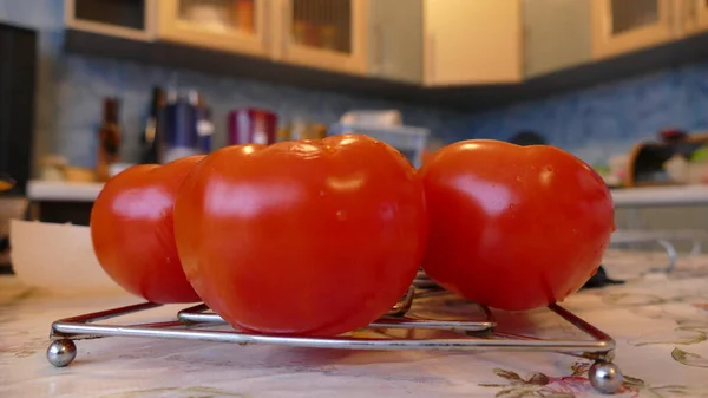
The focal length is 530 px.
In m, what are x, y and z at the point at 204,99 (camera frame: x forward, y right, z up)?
(2.17, -0.61, 0.41)

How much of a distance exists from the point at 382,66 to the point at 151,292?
6.67 ft

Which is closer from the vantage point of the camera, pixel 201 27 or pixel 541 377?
pixel 541 377

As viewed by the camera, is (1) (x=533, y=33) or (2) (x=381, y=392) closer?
(2) (x=381, y=392)

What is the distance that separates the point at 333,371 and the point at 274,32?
186 cm

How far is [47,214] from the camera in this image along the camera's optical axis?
1602 mm

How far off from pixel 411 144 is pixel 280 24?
0.75 m

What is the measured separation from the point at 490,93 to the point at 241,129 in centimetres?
121

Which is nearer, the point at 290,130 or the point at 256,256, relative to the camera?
the point at 256,256

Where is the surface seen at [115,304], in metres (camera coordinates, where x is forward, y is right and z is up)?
(0.45, -0.20, -0.09)

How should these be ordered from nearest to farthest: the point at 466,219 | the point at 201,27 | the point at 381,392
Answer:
the point at 381,392 < the point at 466,219 < the point at 201,27

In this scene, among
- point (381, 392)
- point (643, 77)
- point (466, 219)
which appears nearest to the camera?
point (381, 392)

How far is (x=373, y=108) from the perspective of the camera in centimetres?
262

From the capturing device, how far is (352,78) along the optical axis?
2238mm

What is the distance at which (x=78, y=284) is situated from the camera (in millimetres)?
457

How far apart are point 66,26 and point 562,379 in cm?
181

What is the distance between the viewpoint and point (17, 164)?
1.55 m

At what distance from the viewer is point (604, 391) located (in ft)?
0.70

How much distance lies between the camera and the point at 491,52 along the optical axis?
231 centimetres

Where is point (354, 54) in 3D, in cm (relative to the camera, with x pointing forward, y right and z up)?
(216, 0, 59)

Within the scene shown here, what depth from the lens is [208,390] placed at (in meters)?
0.22

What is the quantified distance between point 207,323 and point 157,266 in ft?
0.15

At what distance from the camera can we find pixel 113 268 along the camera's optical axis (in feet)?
1.04
